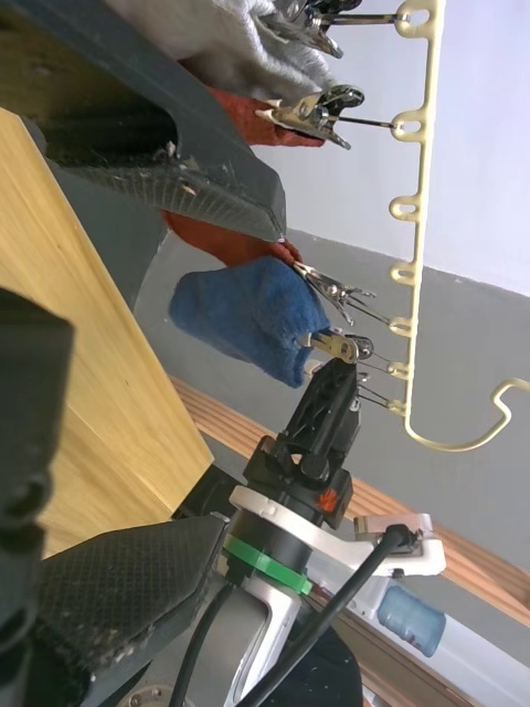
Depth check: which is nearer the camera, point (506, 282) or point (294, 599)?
Should be point (294, 599).
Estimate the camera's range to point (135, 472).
That's 47.4 cm.
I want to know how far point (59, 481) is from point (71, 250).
Somewhere around 20.5 cm.
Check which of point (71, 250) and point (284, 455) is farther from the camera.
Farther: point (71, 250)
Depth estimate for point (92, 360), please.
Somewhere near 39.7 cm.
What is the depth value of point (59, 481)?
That's 38.7 cm.
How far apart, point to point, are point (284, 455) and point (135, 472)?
Somewhere around 28.0 cm.
